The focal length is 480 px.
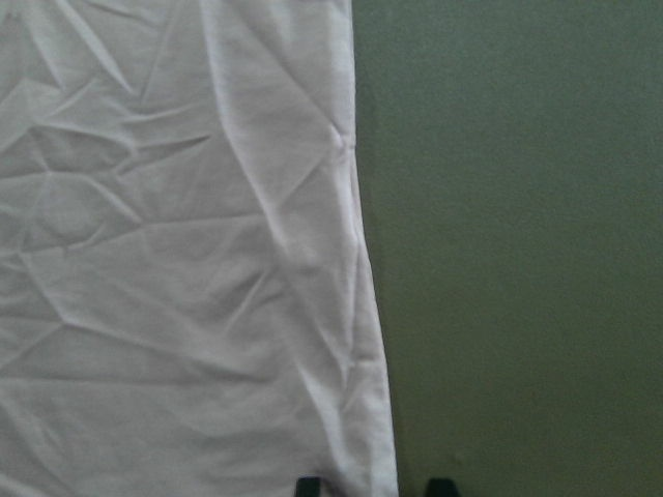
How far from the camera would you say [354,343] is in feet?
0.49

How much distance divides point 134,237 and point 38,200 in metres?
0.04

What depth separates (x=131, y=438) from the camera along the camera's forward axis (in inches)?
6.03

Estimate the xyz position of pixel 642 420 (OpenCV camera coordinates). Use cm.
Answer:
(9.4, 5.3, 14.4)

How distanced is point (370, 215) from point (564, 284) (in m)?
0.06

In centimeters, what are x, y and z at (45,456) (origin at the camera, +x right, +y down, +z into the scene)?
(-9.3, 6.8, 15.4)

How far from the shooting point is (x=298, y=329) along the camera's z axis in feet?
0.50

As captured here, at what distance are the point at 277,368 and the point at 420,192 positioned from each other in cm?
7.2

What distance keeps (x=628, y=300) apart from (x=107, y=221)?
16.8 centimetres

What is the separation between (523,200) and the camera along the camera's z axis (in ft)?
0.49

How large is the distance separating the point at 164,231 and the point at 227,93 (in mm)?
50

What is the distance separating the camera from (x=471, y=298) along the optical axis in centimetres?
15.0

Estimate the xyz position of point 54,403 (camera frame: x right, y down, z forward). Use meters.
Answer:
(-0.091, 0.051, 0.155)

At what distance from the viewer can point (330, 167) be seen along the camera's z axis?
15.5cm

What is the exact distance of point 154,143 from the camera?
159mm

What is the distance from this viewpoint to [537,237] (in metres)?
0.15

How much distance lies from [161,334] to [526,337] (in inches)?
4.55

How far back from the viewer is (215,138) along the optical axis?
0.518 ft
